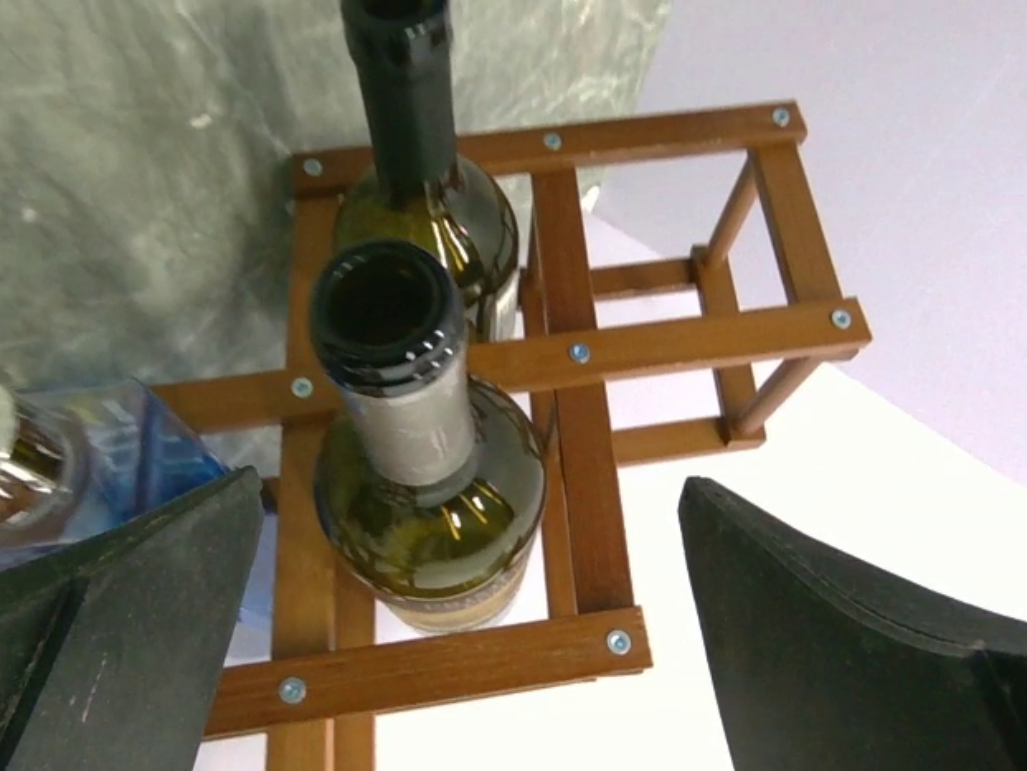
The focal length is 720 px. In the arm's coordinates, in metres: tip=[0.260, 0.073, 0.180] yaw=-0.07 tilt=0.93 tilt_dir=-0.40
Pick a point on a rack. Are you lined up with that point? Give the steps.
Rack: pixel (339, 677)
Going straight down, the gripper lands at: (410, 438)
Error right in the picture ≈ -0.052 m
Error up in the picture ≈ -0.097 m
Picture right, in the arm's axes = (cos(yaw), sin(yaw)) = (cos(-0.07), sin(-0.07)) = (0.998, -0.070)
Picture up, in the arm's axes = (-sin(yaw), cos(yaw)) = (0.070, 0.998)
Move = error right × picture right + error up × picture up = -0.052 × (0.998, -0.070) + (-0.097) × (0.070, 0.998) = (-0.059, -0.093) m
New position = tip + move = (0.260, 0.073) + (-0.059, -0.093) = (0.201, -0.020) m
Length of the move = √((-0.059)² + (-0.093)²) = 0.110 m
Lined up (within 0.02 m)? 0.110 ≥ 0.02, so no
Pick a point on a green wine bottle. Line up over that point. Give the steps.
Green wine bottle: pixel (431, 469)
Going straight down, the gripper lands at: (410, 438)
Error right in the picture ≈ 0.003 m
Error up in the picture ≈ -0.022 m
Picture right, in the arm's axes = (cos(yaw), sin(yaw)) = (cos(-0.07), sin(-0.07)) = (0.998, -0.070)
Picture up, in the arm's axes = (-sin(yaw), cos(yaw)) = (0.070, 0.998)
Move = error right × picture right + error up × picture up = 0.003 × (0.998, -0.070) + (-0.022) × (0.070, 0.998) = (0.001, -0.022) m
New position = tip + move = (0.260, 0.073) + (0.001, -0.022) = (0.261, 0.051) m
Length of the move = √(0.001² + (-0.022)²) = 0.022 m
Lined up to begin with (within 0.02 m)? 0.022 ≥ 0.02, so no
